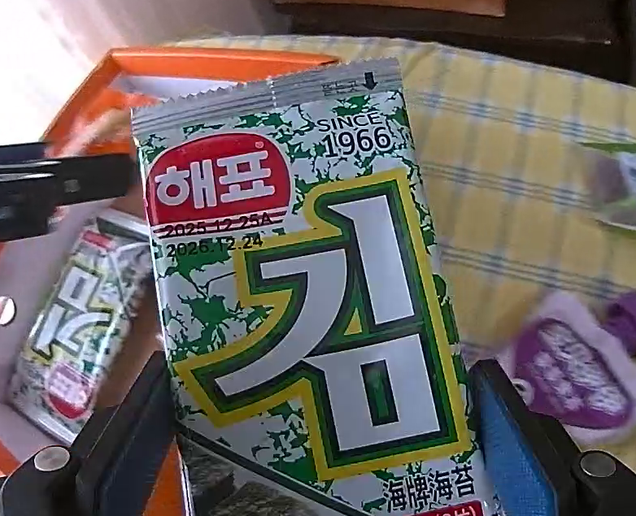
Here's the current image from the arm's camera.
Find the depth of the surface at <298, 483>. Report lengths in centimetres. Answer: It's roughly 10.0 cm from the lens.
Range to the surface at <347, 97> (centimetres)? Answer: That's 13.0 cm.
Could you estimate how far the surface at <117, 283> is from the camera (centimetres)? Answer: Roughly 27.8 cm from the viewpoint.
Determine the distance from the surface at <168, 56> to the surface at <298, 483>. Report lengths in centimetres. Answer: Roughly 24.6 cm in a straight line.
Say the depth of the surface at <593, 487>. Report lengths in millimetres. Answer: 67 mm or so.
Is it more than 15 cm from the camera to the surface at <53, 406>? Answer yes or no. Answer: Yes.
